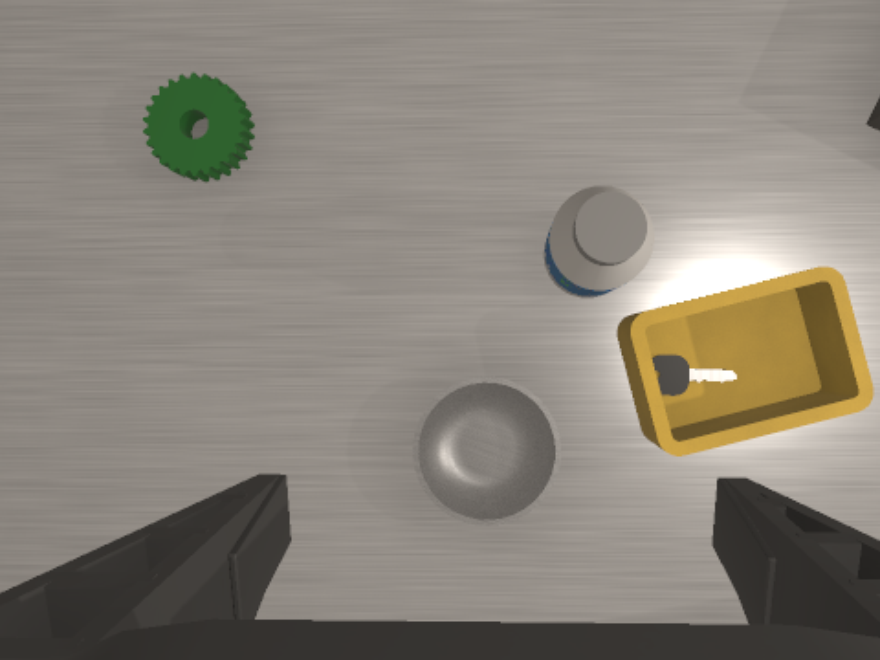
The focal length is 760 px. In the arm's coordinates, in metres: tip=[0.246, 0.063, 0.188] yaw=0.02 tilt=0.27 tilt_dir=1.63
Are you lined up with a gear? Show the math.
Gear: pixel (180, 120)
Going straight down, the gripper lands at: (506, 403)
Error right in the picture ≈ -0.175 m
Error up in the picture ≈ 0.152 m
Picture right, in the arm's axes = (cos(yaw), sin(yaw)) = (cos(0.02), sin(0.02)) = (1.000, 0.020)
Picture up, in the arm's axes = (-sin(yaw), cos(yaw)) = (-0.020, 1.000)
Move = error right · picture right + error up · picture up = -0.175 · (1.000, 0.020) + 0.152 · (-0.020, 1.000) = (-0.178, 0.148) m
New position = tip + move = (0.246, 0.063) + (-0.178, 0.148) = (0.068, 0.211) m
Distance to move = √((-0.178)² + 0.148²) = 0.231 m
Lined up (within 0.02 m)? 0.231 ≥ 0.02, so no
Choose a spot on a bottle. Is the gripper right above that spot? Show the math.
Bottle: pixel (598, 241)
Going straight down, the gripper lands at: (506, 403)
Error right in the picture ≈ 0.039 m
Error up in the picture ≈ 0.075 m
Picture right, in the arm's axes = (cos(yaw), sin(yaw)) = (cos(0.02), sin(0.02)) = (1.000, 0.020)
Picture up, in the arm's axes = (-sin(yaw), cos(yaw)) = (-0.020, 1.000)
Move = error right · picture right + error up · picture up = 0.039 · (1.000, 0.020) + 0.075 · (-0.020, 1.000) = (0.037, 0.076) m
New position = tip + move = (0.246, 0.063) + (0.037, 0.076) = (0.283, 0.139) m
Distance to move = √(0.037² + 0.076²) = 0.085 m
Lined up (within 0.02 m)? 0.085 ≥ 0.02, so no
